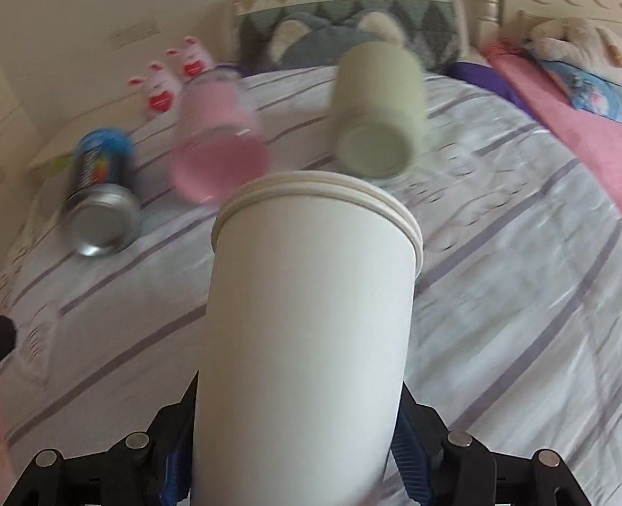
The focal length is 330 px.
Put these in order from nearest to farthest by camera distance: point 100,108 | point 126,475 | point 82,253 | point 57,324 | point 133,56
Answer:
point 126,475 < point 57,324 < point 82,253 < point 133,56 < point 100,108

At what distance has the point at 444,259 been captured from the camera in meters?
0.181

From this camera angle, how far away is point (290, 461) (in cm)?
6.4

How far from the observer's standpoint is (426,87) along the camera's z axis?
1.064 ft

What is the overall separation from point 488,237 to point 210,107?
0.205m

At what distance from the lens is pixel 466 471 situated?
2.31 inches

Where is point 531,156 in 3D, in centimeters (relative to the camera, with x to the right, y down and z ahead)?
(19.7, -9.3, 23.9)

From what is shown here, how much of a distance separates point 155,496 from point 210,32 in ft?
4.637

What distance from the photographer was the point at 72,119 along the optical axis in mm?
1381

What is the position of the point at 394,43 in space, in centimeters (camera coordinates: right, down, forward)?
(23.5, -58.8, 75.9)

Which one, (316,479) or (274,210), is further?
(274,210)

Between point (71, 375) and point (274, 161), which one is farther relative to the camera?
point (274, 161)

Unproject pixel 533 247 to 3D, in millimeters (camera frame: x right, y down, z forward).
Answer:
(144, -8, 178)

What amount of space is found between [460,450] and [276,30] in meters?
1.041

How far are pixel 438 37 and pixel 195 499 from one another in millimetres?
1094

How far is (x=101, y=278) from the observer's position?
20.5 cm

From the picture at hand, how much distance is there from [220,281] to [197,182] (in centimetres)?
14.8

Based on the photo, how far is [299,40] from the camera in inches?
30.81

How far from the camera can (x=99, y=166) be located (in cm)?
20.2

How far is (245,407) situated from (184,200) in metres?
0.209

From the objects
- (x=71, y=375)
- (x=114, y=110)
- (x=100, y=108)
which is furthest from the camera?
(x=100, y=108)

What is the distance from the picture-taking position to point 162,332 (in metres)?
0.172

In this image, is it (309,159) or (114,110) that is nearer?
(309,159)
